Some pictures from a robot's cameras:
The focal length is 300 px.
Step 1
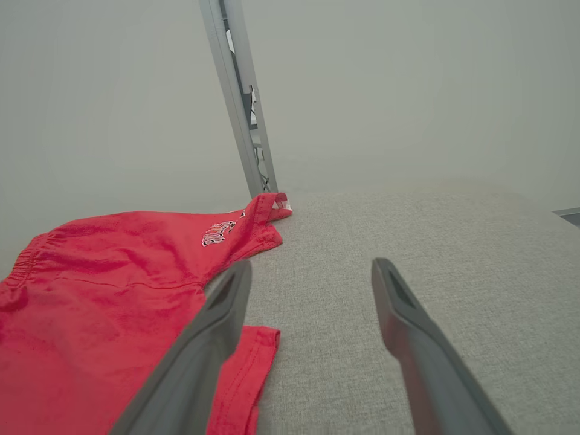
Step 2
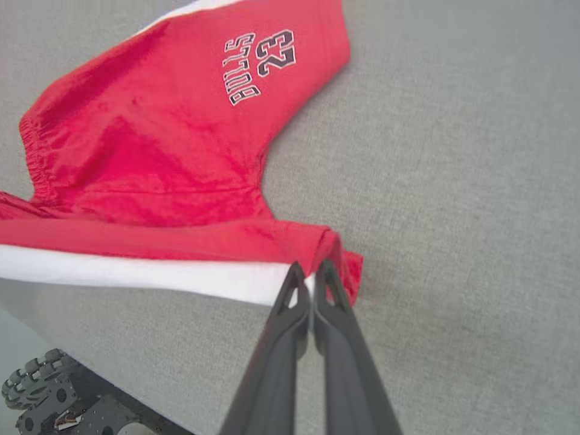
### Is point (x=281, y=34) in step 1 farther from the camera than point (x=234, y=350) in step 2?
yes

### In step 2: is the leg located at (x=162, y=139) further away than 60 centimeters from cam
no

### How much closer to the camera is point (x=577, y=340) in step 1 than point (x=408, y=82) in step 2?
7.2 centimeters

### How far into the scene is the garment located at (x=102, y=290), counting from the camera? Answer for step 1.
25.9 centimeters

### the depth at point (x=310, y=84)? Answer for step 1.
65.3 centimeters

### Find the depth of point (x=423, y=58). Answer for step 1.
62.6 centimeters

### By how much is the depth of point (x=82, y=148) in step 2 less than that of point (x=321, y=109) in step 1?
41.9 centimeters

